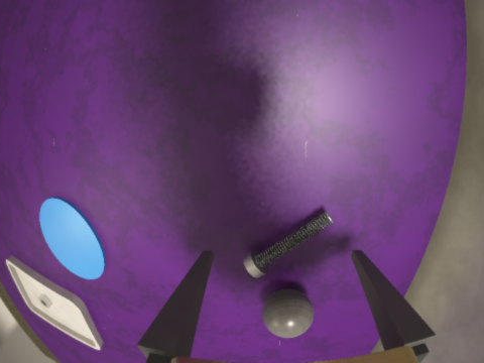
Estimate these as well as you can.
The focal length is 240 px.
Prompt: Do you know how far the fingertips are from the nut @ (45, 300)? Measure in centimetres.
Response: ~34.9 cm.

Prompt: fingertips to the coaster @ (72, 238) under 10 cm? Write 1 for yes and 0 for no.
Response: 0

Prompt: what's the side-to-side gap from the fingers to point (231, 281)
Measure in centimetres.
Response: Left by 4.0 cm.

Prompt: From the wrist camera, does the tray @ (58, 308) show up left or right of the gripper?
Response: Left.

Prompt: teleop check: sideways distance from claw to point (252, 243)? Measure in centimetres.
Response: Left by 2.1 cm.

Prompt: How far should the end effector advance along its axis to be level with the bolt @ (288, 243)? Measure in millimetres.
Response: ~5 mm.

